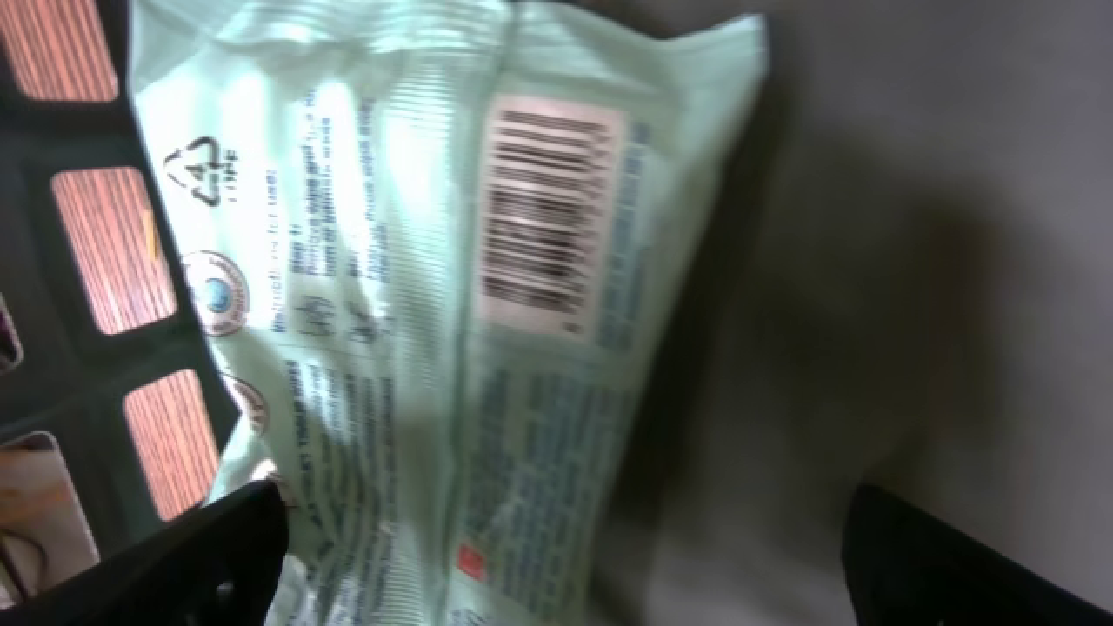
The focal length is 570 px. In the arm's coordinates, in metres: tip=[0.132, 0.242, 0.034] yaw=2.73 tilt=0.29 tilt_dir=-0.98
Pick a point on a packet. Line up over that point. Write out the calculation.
Packet: at (439, 159)
Where the gripper would land: (552, 514)
Error right in the picture ≈ -0.014 m
Error up in the picture ≈ 0.058 m
Picture right, in the arm's axes = (cos(yaw), sin(yaw)) = (cos(2.73), sin(2.73)) = (-0.916, 0.400)
Picture up, in the arm's axes = (-sin(yaw), cos(yaw)) = (-0.400, -0.916)
Move = error right · picture right + error up · picture up = -0.014 · (-0.916, 0.400) + 0.058 · (-0.400, -0.916) = (-0.010, -0.059) m
Target = tip + move = (0.132, 0.242) + (-0.010, -0.059) = (0.122, 0.183) m
Length of the move = √((-0.010)² + (-0.059)²) = 0.060 m
Lined up before moving (within 0.02 m)? 0.060 ≥ 0.02, so no
